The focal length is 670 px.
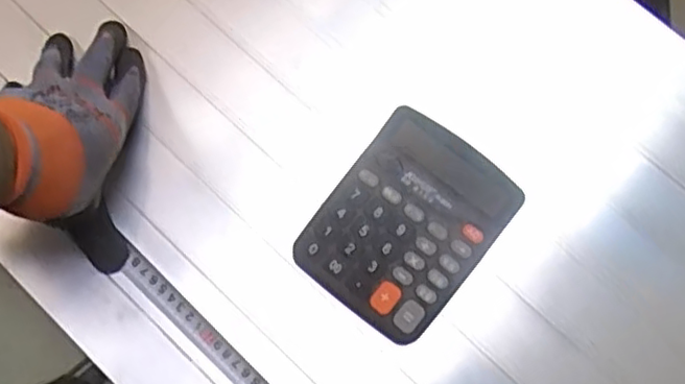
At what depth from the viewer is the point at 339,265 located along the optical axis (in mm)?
496

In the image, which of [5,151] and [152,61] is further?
[152,61]

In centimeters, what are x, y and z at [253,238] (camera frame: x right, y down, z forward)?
(-7.3, 3.8, 54.9)

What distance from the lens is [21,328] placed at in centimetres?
135.4

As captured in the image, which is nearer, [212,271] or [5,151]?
[5,151]

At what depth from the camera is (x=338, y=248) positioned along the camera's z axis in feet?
1.630

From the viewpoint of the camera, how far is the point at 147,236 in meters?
0.536

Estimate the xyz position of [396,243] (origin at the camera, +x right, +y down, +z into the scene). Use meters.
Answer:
(0.040, 0.038, 0.493)

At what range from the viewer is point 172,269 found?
0.534 metres

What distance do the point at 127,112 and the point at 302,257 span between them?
0.172 m

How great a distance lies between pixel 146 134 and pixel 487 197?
268 millimetres

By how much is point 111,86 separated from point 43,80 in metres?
0.049

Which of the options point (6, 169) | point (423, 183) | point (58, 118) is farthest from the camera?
point (423, 183)

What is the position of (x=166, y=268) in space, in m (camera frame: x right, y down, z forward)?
(-0.141, 0.061, 0.534)

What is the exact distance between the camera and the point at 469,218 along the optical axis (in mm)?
488

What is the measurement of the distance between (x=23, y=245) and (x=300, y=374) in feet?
0.855

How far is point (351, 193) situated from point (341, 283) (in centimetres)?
6.7

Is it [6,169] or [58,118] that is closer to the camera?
[6,169]

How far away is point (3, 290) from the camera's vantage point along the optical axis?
51.71 inches

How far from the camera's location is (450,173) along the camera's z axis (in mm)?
489

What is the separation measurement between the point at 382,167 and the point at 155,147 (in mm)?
183

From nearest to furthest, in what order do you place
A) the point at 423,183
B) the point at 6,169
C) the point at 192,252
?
the point at 6,169
the point at 423,183
the point at 192,252

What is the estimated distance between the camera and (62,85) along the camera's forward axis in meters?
0.488
